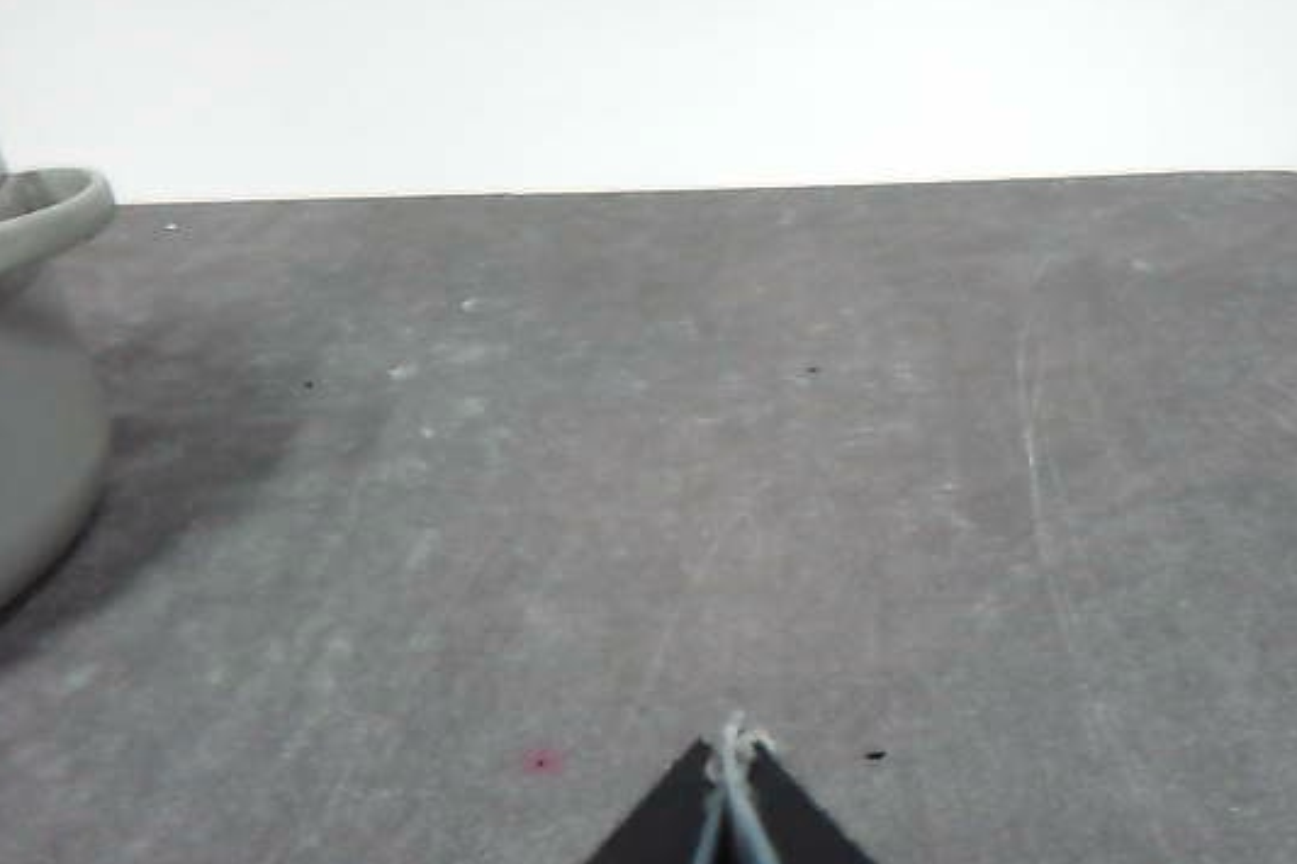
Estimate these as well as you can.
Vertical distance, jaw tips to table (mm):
112
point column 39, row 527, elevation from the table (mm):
31
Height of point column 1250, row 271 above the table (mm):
0
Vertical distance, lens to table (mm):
209
